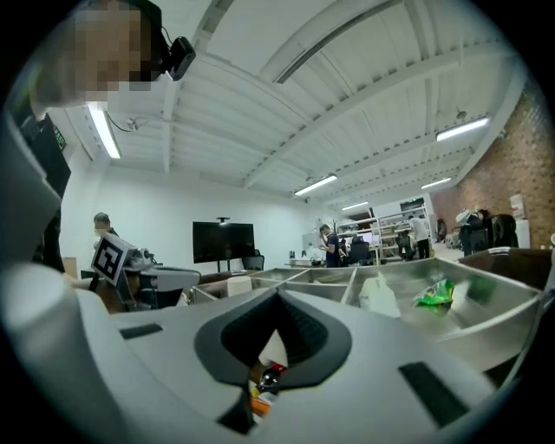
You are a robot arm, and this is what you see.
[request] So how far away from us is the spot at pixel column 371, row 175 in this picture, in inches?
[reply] 134.0 inches.
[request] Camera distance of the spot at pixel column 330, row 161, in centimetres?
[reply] 278.9 centimetres.
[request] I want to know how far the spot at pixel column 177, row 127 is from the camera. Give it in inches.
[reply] 56.7 inches.
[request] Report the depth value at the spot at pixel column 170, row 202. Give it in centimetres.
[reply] 225.9 centimetres.
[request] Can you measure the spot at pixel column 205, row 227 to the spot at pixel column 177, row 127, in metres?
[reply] 1.753 metres.
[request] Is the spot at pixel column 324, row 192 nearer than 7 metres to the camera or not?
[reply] Yes.
